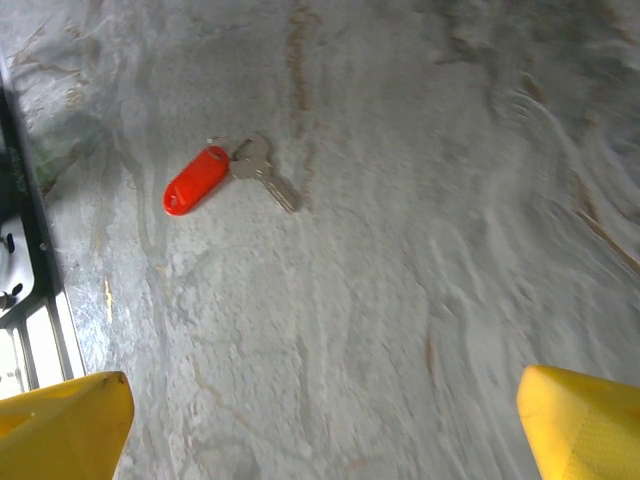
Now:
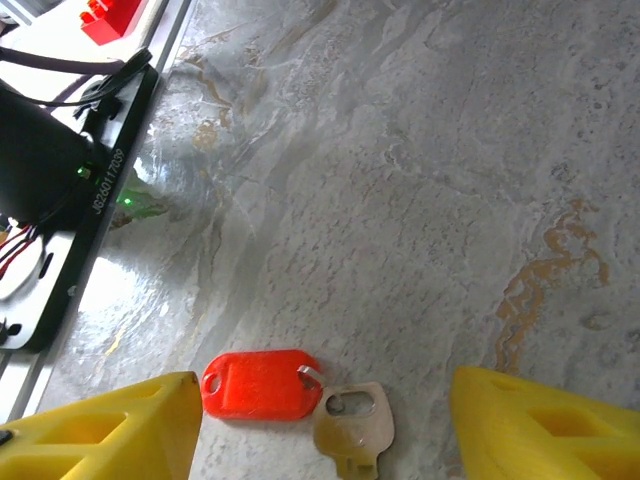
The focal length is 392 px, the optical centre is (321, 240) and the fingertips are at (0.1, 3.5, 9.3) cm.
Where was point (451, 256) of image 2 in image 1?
[254, 58]
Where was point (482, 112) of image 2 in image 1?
out of view
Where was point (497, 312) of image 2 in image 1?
[286, 66]
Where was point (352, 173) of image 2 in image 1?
[184, 55]
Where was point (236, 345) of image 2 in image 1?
[173, 177]
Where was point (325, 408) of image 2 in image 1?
[233, 161]
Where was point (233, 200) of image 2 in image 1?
[121, 117]
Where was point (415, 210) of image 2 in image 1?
[227, 50]
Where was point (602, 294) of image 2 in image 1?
[322, 28]
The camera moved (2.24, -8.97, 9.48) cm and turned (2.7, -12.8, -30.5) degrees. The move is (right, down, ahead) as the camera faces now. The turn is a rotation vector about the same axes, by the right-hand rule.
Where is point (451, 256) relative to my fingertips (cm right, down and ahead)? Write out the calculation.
Match in image 1: (254, 58)
Lens distortion: small
With the camera's turn undone = (254, 58) rotated by (-2.7, 12.8, 30.5) degrees = (435, 91)
Shift in y = 91 - 256 = -165 px
Pixels from centre = 91 - 240 = -149 px
Depth = (focal length · move down - pixels from centre · move ahead) / shift = (392 · (-8.97) - (-149) · 9.48) / (-165) = (-3516.24 - (-1412.52)) / (-165) = -2103.72 / (-165) = 12.7 cm
Right of the camera = (x - centre x) · depth / focal length = (451 - 321) · 12.7 / 392 = 4.2 cm
Down from the camera = (y - centre y) · depth / focal length = (256 - 240) · 12.7 / 392 = 0.5 cm
Offset = (right, down, depth) - fingertips = (4.2, 0.5, 12.7) - (0.1, 3.5, 9.3) = (4.1, -3.0, 3.4) cm
Between the fingers? no
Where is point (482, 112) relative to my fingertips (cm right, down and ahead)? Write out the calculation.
Match in image 1: out of view, so can't triangulate
Depth by eye ≈ 14.5 cm
Right of the camera = (x - centre x) · depth / focal length = (482 - 321) · 14.5 / 392 = 6.0 cm
Down from the camera = (y - centre y) · depth / focal length = (112 - 240) · 14.5 / 392 = -4.7 cm
Offset = (right, down, depth) - fingertips = (6.0, -4.7, 14.5) - (0.1, 3.5, 9.3) = (5.9, -8.2, 5.2) cm
Between the fingers? no
